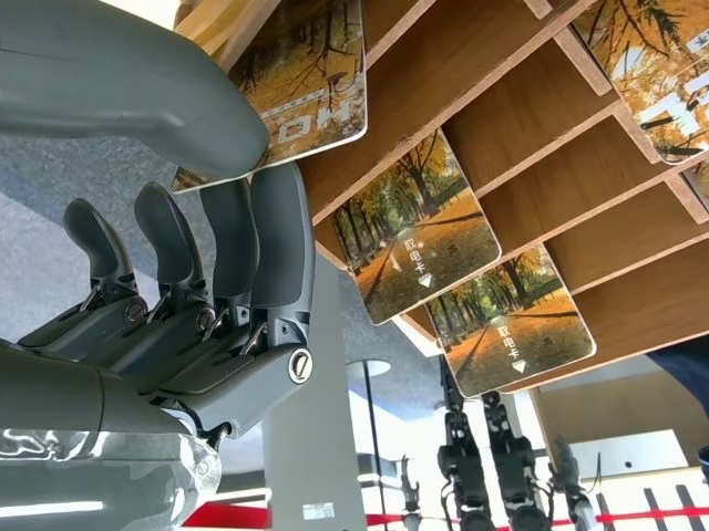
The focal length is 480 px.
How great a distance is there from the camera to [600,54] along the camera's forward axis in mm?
129

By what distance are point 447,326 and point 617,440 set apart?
2.43m

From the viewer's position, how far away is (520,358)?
0.17 m

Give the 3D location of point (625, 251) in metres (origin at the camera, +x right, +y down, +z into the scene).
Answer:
(0.085, -0.004, 0.159)

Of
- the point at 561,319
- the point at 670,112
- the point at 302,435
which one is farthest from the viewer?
the point at 302,435

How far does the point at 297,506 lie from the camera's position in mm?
874

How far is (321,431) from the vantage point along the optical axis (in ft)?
3.12

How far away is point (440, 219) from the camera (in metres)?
0.15

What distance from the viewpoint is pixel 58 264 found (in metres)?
1.63

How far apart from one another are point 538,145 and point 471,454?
6.094 feet

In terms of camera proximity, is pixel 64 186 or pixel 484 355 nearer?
pixel 484 355

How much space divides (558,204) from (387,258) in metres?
0.06

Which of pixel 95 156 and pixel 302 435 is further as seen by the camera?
pixel 95 156

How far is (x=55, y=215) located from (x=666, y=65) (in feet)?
5.51

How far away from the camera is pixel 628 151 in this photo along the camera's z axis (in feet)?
0.48

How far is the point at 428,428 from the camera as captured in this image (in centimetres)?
374.0

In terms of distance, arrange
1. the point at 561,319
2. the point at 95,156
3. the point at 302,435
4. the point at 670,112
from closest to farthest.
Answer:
the point at 670,112
the point at 561,319
the point at 302,435
the point at 95,156

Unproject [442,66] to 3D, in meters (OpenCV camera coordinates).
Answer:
(0.025, -0.057, 0.140)

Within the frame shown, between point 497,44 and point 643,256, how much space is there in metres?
0.08

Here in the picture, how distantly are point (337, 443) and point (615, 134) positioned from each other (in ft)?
2.96

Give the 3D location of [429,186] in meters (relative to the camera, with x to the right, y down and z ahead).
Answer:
(0.024, -0.026, 0.159)

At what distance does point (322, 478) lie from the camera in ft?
2.99

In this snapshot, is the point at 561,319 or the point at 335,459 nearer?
the point at 561,319
